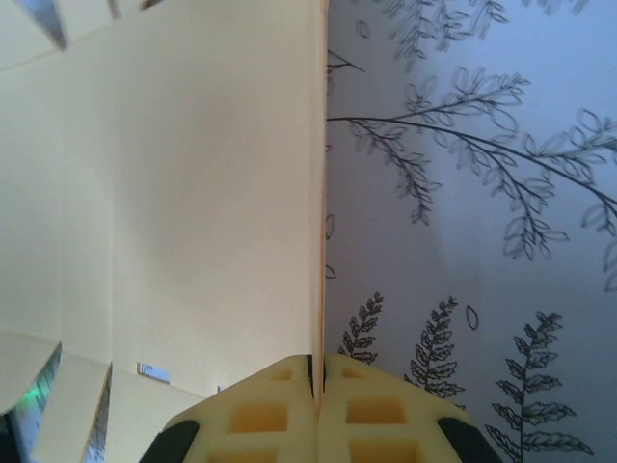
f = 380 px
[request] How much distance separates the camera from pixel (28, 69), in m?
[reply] 0.189 m
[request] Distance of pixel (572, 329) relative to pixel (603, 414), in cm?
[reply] 1.6 cm
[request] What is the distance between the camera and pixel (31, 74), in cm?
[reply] 18.8 cm
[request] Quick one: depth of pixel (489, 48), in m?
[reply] 0.085 m
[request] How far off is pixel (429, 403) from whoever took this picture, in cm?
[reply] 6.6 cm
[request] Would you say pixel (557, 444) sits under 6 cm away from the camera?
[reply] No
